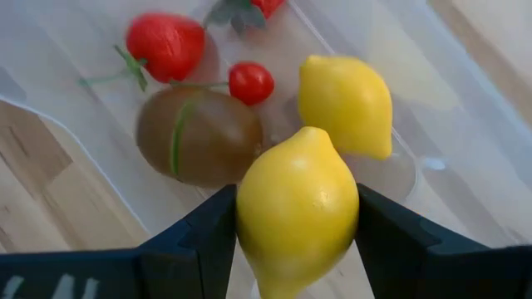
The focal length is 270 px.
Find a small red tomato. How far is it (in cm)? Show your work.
Location: (251, 82)
Edge pixels: (229, 83), (274, 83)
Size in the image = 274 - 229 = 45 px
Real size: about 2.5 cm
Depth = focal length * real size / size in the image = 270 * 2.5 / 45 = 15.0 cm
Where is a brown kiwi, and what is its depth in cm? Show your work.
Location: (198, 137)
Edge pixels: (179, 181), (218, 91)
Size in the image = sqrt((218 - 179)^2 + (181 - 91)^2) = 98 px
Real size: about 4.9 cm
Depth = focal length * real size / size in the image = 270 * 4.9 / 98 = 13.5 cm
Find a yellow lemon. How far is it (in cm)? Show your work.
Location: (349, 103)
Edge pixels: (344, 154), (346, 56)
Size in the image = sqrt((346 - 344)^2 + (154 - 56)^2) = 98 px
Real size: about 4.6 cm
Depth = focal length * real size / size in the image = 270 * 4.6 / 98 = 12.7 cm
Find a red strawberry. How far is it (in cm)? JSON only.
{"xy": [167, 43], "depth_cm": 13.8}
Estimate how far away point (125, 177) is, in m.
0.19
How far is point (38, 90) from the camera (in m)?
0.19
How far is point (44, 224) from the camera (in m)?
0.20
